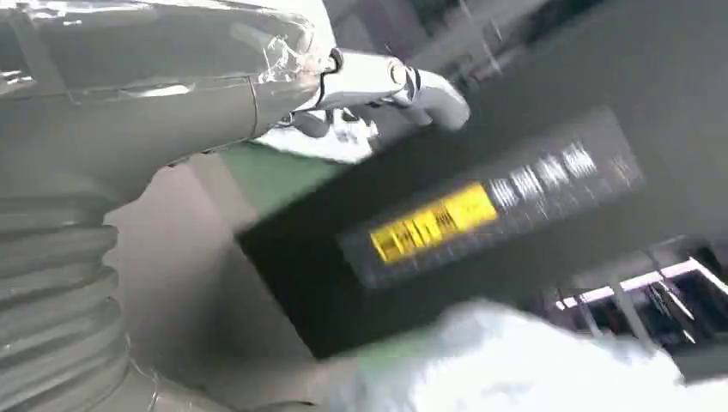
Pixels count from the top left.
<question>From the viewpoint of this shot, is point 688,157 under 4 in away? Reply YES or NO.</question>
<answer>NO</answer>
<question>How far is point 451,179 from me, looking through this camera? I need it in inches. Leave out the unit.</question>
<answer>9.6</answer>
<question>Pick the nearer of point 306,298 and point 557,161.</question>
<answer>point 557,161</answer>
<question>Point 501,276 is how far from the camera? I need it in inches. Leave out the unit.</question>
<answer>10.0</answer>
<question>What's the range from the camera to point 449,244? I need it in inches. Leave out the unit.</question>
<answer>10.2</answer>
